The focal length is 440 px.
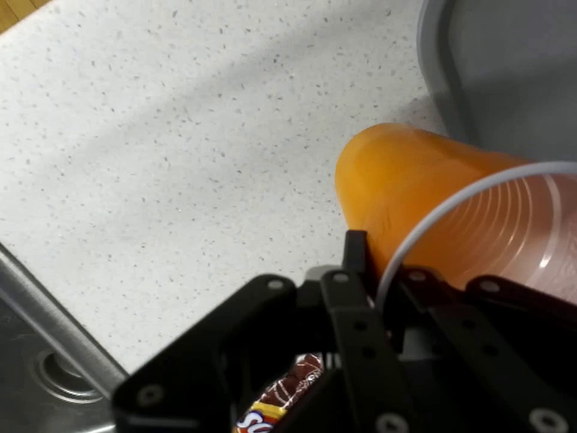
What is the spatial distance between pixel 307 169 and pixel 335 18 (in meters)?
0.099

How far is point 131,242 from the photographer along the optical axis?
352mm

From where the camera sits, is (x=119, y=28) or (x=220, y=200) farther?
(x=220, y=200)

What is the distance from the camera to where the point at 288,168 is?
12.28 inches

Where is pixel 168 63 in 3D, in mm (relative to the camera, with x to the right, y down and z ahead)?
(-77, -98, 280)

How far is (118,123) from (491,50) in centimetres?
24.4

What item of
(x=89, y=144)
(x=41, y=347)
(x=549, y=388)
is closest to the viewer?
(x=549, y=388)

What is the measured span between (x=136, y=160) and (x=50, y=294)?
0.536ft

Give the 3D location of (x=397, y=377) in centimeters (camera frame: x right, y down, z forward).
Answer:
(2.0, 3.0, 8.2)

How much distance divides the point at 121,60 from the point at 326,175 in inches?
6.10

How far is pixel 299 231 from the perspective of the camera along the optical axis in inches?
13.30

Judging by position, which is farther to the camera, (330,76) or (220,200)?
(220,200)

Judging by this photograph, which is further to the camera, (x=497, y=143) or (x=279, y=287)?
(x=497, y=143)

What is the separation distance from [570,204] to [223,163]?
21.4 cm

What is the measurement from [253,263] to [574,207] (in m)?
0.237

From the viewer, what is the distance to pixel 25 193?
13.16 inches

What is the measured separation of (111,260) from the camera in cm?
36.2

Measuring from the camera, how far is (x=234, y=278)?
14.33 inches

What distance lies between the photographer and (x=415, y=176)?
0.482 ft

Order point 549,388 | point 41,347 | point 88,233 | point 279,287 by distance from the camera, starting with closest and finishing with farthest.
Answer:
1. point 549,388
2. point 279,287
3. point 88,233
4. point 41,347

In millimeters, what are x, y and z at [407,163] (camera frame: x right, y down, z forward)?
(43, -19, 161)

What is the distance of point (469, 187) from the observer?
122mm

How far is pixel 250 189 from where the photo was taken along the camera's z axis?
322 mm
